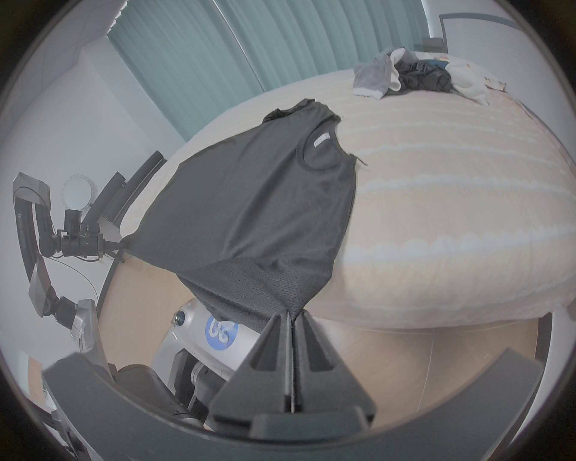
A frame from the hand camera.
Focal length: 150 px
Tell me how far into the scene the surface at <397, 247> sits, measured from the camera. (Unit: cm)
11.8 centimeters from the camera.
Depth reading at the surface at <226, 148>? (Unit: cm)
It's 40.4 centimeters away.
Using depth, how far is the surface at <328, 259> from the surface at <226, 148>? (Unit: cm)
About 43.7 centimeters, straight-line.
